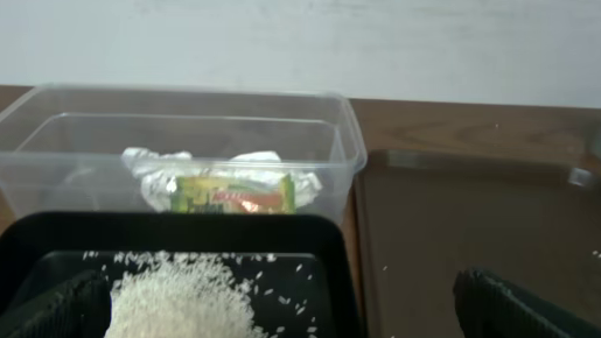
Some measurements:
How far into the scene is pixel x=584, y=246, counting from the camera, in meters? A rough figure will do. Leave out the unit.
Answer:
0.38
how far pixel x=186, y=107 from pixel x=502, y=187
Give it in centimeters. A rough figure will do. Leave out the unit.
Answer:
37
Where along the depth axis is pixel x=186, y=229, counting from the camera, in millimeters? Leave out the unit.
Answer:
326
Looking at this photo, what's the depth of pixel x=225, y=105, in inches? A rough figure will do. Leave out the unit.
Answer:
16
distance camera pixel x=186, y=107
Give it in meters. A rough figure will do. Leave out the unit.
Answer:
0.41
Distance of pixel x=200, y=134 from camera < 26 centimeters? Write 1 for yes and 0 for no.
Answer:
0
